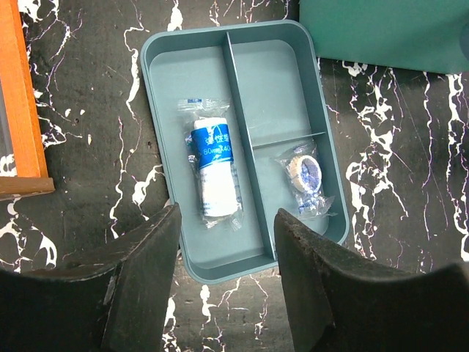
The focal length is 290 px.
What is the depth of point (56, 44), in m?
0.245
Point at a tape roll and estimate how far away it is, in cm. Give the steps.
Pixel: (305, 172)
Edges: (304, 155), (304, 192)
Size in the image = 192 - 155 = 37 px
Actual size ≈ 3.4 cm
Depth = focal length · actual size / size in the image = 290 · 3.4 / 37 = 26.6 cm
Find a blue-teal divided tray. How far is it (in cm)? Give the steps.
Pixel: (258, 65)
Edges: (221, 27), (272, 266)
Size in the image = √((272 - 221)² + (266 - 27)²) = 244 px
Actual size ≈ 21.3 cm
Depth = focal length · actual size / size in the image = 290 · 21.3 / 244 = 25.3 cm
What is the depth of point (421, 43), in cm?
25.1
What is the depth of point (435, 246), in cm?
32.1
